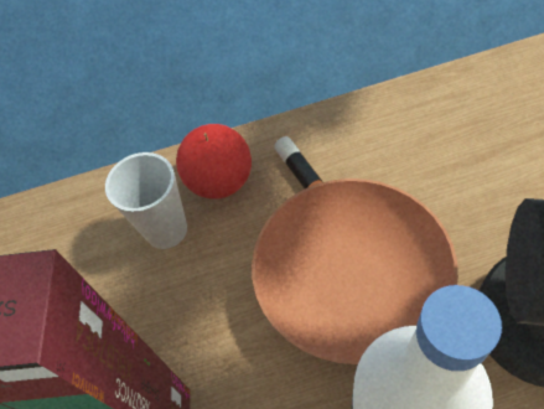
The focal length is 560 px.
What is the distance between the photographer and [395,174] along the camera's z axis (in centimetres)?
61.1

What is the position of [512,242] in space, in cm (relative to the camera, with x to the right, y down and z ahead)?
(19.2, 3.0, 44.6)

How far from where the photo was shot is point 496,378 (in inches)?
19.27

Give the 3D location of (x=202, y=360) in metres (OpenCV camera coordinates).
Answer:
(-0.065, 0.147, 0.524)

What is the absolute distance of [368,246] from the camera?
0.56 meters

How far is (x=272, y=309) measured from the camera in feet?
1.66

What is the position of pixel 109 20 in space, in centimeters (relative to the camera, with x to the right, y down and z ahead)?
(-22.5, -25.5, 78.2)

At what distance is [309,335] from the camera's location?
507mm

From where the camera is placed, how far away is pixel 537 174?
59.3cm

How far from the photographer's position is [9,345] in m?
0.24

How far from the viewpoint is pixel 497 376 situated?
490 millimetres

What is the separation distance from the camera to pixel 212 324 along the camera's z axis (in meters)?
0.54
